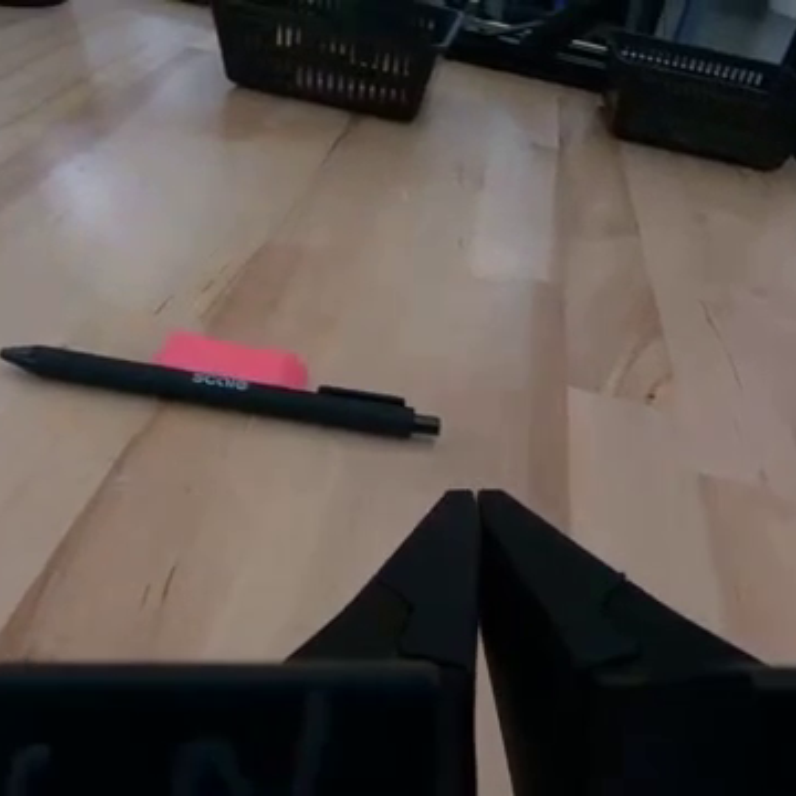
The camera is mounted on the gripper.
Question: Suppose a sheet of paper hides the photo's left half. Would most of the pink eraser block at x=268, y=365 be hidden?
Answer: yes

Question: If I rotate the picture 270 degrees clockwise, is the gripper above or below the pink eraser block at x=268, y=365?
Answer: above

